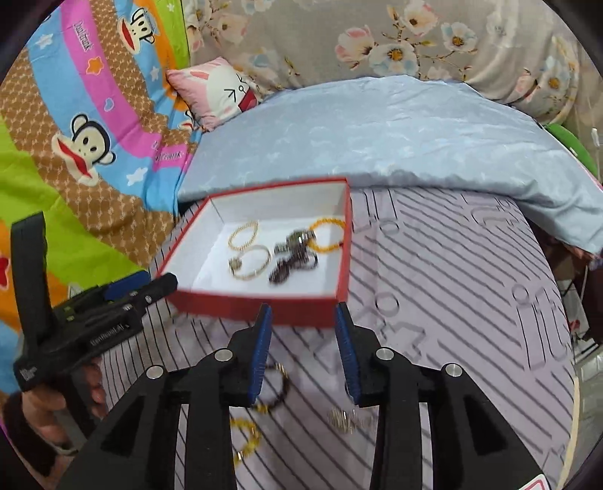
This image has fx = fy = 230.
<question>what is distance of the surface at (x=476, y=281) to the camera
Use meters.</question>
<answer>Around 0.215 m.</answer>
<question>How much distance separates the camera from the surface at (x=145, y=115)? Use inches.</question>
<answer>Looks like 20.9 in.</answer>
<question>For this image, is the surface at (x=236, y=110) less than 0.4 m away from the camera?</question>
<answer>no</answer>
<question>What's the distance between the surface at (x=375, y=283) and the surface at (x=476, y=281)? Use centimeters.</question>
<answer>Around 12.6 cm.</answer>
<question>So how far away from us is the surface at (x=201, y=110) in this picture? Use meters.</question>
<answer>That's 0.739 m.</answer>
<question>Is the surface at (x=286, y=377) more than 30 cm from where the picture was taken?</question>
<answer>no</answer>
